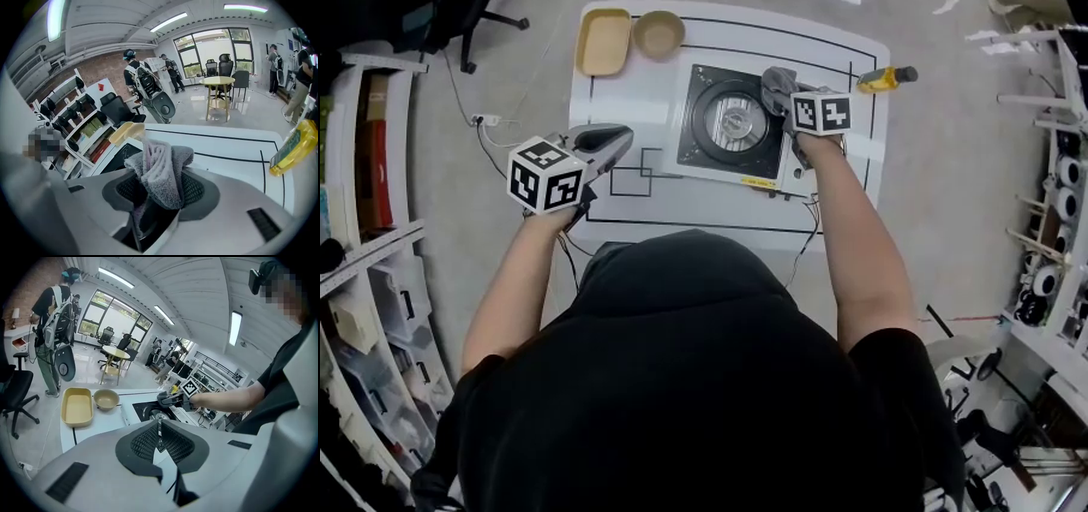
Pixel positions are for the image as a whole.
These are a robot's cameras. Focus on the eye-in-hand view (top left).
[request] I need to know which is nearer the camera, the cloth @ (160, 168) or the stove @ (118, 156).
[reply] The cloth.
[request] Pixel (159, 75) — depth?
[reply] 348.6 centimeters.
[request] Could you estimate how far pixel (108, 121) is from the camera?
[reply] 150.8 centimeters.
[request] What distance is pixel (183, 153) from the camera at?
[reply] 9.0 centimeters.
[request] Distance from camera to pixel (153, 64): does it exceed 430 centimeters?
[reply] No.
